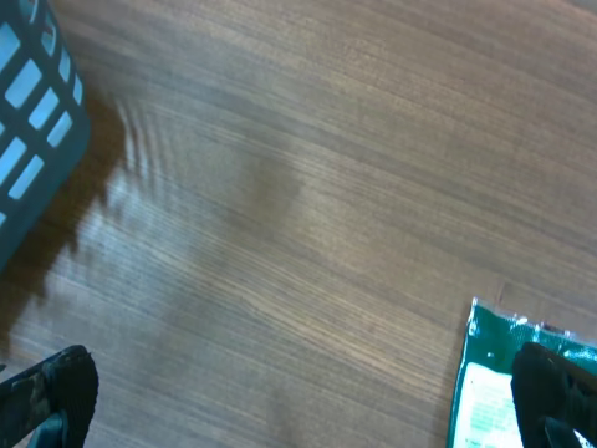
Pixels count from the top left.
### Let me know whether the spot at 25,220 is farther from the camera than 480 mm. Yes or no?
no

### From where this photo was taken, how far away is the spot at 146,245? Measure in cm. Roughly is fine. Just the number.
27

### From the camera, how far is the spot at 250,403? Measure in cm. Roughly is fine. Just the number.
25

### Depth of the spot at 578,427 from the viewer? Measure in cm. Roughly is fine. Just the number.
7

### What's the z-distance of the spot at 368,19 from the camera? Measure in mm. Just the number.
342

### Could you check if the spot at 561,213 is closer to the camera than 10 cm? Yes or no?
no

